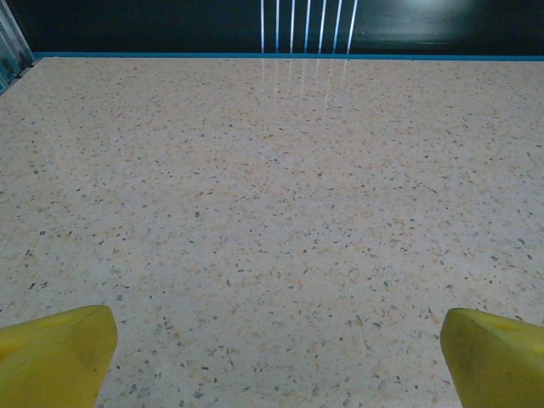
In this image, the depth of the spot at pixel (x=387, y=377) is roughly 15.5 cm.
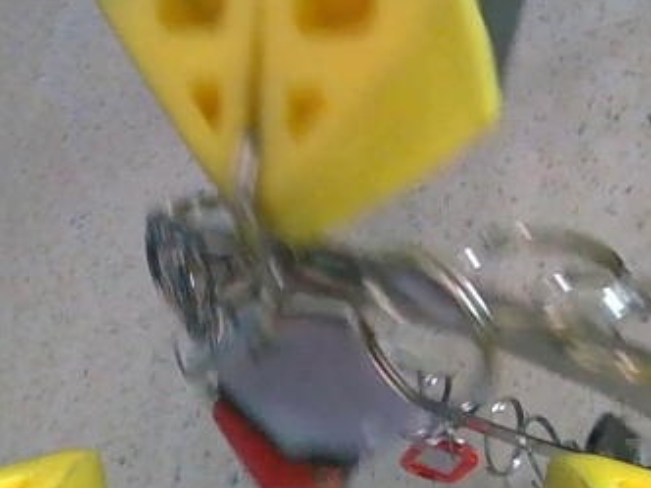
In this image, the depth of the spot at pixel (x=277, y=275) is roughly 10.3 cm.
